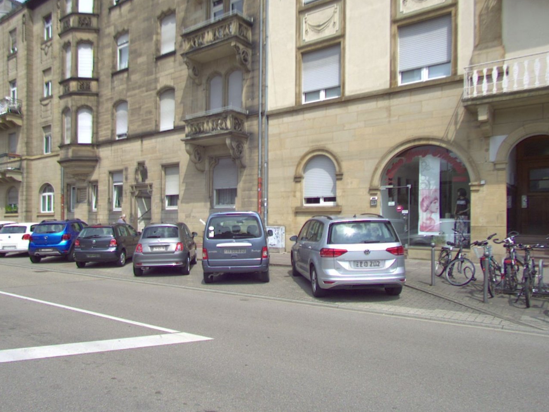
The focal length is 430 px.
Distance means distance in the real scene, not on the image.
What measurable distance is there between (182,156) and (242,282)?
33.2ft

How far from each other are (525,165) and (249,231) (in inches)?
386

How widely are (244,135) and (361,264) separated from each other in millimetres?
10276

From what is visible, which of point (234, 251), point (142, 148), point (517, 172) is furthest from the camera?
point (142, 148)

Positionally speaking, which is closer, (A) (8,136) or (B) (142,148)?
(B) (142,148)

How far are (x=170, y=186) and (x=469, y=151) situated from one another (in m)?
12.7

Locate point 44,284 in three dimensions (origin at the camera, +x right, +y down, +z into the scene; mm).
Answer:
(-6055, 2012, 10663)

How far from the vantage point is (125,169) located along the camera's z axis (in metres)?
22.0

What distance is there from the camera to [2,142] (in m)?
29.0

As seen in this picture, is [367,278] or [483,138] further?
[483,138]

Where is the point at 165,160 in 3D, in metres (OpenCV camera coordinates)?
(-5.26, -2.13, 20.30)

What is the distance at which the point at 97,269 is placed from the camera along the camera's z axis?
1397cm

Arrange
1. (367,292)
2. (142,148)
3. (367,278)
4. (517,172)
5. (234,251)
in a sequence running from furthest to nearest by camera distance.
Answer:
(142,148) > (517,172) > (234,251) > (367,292) > (367,278)

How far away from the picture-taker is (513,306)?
8241 millimetres

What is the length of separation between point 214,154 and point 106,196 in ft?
25.6

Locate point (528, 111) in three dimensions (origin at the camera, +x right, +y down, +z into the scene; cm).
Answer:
(679, -245, 1265)

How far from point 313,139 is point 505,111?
5849 mm

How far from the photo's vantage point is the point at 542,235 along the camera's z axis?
1472 centimetres

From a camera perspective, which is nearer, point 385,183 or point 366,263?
point 366,263

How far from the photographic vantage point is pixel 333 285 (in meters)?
8.37

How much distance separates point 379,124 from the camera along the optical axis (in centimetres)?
1478

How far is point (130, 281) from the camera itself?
38.6ft

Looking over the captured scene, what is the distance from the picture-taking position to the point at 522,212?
49.5 ft
